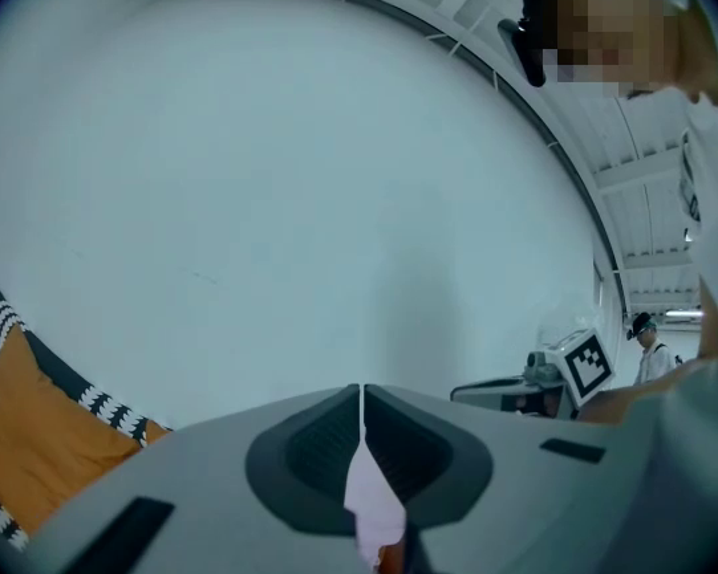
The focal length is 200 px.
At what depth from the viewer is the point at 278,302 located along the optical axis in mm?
409

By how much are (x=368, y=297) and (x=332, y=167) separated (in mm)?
338

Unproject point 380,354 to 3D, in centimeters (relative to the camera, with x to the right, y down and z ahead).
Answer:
(5.2, 16.6, 47.6)

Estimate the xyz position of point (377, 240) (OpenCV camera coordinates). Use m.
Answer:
(0.046, -0.115, 0.484)

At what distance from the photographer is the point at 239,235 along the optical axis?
387mm

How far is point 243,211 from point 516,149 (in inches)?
49.80

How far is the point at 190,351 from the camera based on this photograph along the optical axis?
34.4 cm

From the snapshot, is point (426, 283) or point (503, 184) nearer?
point (426, 283)

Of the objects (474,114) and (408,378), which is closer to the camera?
(408,378)

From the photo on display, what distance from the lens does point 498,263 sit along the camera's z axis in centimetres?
62.3

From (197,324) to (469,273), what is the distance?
2.385 ft

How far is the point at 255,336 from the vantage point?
392 millimetres

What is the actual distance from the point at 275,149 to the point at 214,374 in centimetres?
54.4

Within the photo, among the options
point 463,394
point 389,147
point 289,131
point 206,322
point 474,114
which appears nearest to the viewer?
point 463,394

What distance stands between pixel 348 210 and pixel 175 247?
404mm

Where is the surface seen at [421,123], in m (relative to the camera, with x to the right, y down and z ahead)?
(0.215, -0.561, 0.559)

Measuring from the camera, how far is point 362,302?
1.532 ft

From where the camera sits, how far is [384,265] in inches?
19.17

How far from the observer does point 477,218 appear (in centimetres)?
60.0

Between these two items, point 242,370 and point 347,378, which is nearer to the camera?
point 242,370

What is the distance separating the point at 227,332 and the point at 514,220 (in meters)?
1.024

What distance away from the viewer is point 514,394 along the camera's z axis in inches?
6.89

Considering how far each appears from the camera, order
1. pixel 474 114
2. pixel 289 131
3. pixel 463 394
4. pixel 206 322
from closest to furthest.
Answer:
1. pixel 463 394
2. pixel 206 322
3. pixel 289 131
4. pixel 474 114
